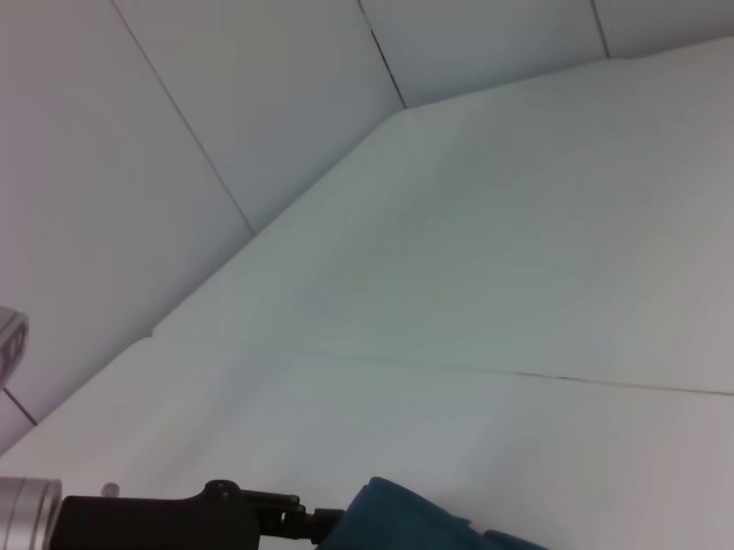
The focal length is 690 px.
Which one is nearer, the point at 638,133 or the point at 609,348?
the point at 609,348

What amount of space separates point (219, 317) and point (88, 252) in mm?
190

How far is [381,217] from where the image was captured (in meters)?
0.838

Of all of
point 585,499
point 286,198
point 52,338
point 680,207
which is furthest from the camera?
point 286,198

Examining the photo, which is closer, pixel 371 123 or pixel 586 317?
pixel 586 317

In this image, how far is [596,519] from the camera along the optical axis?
35.7cm

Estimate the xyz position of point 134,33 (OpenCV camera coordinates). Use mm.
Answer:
(-300, -308, 882)

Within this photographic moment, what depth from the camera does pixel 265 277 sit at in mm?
850

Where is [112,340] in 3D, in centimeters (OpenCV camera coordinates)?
(-32.8, 7.9, 88.2)

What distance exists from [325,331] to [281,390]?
0.078 m

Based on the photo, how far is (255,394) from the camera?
0.625m

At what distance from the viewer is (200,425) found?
626 mm

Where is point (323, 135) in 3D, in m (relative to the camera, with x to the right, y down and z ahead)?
(-0.079, -0.227, 1.104)

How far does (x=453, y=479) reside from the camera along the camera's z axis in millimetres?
425

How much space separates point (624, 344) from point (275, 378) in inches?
12.22

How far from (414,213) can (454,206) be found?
5.5cm

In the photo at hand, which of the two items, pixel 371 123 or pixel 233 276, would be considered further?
pixel 371 123

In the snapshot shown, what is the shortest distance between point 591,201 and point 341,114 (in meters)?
0.581

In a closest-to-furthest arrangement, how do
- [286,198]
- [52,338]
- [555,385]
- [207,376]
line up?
[555,385] → [207,376] → [52,338] → [286,198]

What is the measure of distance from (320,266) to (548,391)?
1.314 ft

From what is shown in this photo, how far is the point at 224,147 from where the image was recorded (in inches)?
38.74

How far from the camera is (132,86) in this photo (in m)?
0.886

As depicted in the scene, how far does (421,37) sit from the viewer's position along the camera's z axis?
3.541 ft
